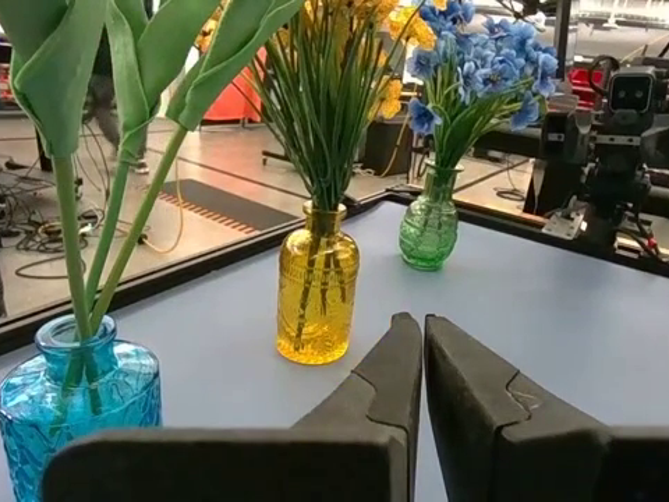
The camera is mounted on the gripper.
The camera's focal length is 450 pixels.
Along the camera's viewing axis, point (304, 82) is 11.4 inches out.
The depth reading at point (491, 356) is 3.1 inches.
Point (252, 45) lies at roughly 7.4 inches from the camera.
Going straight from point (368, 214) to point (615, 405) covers 18.8 inches.
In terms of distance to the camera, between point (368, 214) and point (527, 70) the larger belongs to point (368, 214).
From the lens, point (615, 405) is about 13.5 inches away.
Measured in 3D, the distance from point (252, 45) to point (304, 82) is 4.2 inches.
